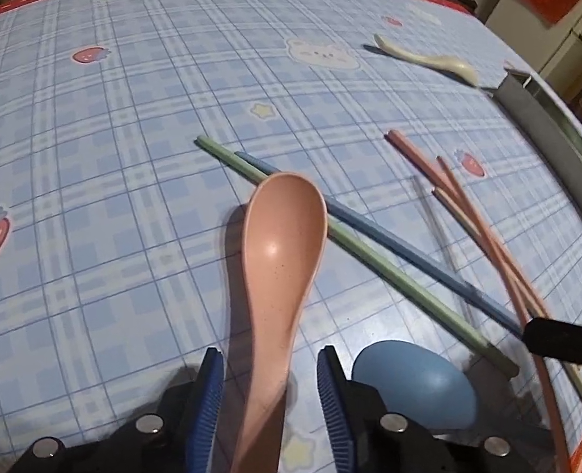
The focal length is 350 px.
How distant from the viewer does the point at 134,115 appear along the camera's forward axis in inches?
7.28

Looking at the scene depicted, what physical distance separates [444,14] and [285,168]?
21.85 inches

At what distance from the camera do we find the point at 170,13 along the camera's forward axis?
260 millimetres

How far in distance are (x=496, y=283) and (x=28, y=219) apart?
0.880 feet

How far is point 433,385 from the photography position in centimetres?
13.2

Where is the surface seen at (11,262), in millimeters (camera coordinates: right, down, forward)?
(-130, 8, 124)

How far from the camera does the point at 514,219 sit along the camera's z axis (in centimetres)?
23.3

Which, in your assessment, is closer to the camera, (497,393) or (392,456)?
(392,456)

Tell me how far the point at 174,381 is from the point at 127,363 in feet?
0.068

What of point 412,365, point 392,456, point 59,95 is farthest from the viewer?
point 59,95

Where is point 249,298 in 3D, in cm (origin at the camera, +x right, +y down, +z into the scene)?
(-1.6, 2.4, 13.5)

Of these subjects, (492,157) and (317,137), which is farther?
(492,157)

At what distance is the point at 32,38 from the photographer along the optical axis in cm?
21.1

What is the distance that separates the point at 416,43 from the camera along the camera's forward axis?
13.93 inches

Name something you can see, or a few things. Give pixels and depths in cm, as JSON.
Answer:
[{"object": "pink spoon", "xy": [274, 301], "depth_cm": 13.8}, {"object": "plaid tabletop", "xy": [45, 181], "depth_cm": 14.9}]

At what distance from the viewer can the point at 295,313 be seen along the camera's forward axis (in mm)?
135

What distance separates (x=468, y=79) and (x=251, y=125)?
0.276 meters

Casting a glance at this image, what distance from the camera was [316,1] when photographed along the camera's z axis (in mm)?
345
